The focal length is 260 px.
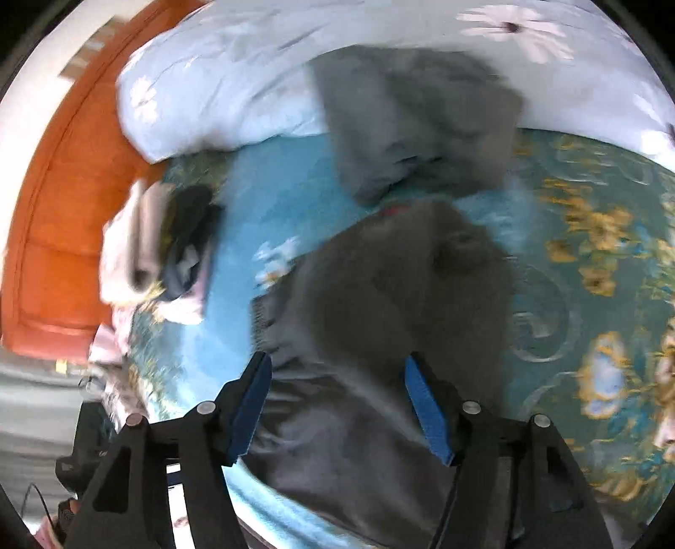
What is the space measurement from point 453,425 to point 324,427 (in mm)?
194

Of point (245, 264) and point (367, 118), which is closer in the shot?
point (367, 118)

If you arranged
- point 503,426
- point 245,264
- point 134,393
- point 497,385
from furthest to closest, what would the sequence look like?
point 134,393, point 245,264, point 497,385, point 503,426

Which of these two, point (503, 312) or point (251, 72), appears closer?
point (503, 312)

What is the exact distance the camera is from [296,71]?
295mm

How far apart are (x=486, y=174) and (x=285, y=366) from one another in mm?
291

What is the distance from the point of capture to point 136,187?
1.037 feet

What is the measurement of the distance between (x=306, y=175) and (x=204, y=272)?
9.90 inches

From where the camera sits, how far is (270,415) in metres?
0.262

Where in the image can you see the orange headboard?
[63,190]

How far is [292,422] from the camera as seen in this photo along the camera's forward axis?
0.246 m

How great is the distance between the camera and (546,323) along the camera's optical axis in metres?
0.179

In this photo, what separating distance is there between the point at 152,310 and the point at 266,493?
48.8 cm

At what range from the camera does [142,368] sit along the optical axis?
1.701 feet

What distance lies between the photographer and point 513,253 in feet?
0.673

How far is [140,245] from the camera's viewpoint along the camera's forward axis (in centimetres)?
32.5

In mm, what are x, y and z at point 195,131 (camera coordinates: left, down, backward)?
(315, -341, -432)

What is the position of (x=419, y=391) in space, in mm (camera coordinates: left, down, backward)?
(-32, 41, -92)
